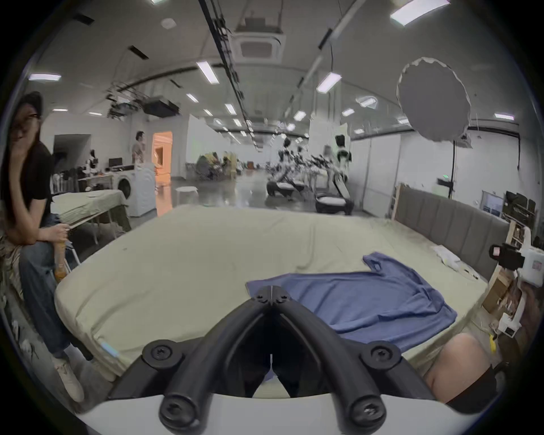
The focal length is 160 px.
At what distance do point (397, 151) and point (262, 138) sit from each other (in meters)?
7.234

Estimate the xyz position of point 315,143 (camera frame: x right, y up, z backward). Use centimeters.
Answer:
(175.2, 306.6, -596.6)

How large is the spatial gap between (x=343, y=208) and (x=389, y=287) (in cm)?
252.6

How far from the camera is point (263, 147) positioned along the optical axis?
328.59 inches

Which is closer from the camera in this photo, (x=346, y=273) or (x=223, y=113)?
(x=346, y=273)

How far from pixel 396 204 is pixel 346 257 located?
3.792 ft

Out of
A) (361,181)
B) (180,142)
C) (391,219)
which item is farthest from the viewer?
(180,142)

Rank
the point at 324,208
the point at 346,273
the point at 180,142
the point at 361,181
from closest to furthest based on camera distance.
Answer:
1. the point at 346,273
2. the point at 324,208
3. the point at 361,181
4. the point at 180,142

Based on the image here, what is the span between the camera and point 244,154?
8005 mm

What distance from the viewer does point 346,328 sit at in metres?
0.283

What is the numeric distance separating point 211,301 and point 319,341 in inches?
14.44

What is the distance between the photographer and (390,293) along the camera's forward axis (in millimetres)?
392

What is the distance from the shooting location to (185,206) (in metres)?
1.144

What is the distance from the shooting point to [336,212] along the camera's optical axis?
2.802 meters

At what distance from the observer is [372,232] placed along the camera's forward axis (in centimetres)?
93.2

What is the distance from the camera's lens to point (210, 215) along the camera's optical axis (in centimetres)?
99.4

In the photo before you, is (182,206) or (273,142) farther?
(273,142)

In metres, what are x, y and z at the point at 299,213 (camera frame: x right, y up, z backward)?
(0.207, 0.037, -1.216)

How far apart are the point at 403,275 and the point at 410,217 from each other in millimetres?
961

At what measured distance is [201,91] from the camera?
19.647ft

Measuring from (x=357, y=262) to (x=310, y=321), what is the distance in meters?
0.611

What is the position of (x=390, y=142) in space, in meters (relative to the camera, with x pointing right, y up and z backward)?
(2.367, 1.515, -2.418)

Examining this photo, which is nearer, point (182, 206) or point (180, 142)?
point (182, 206)
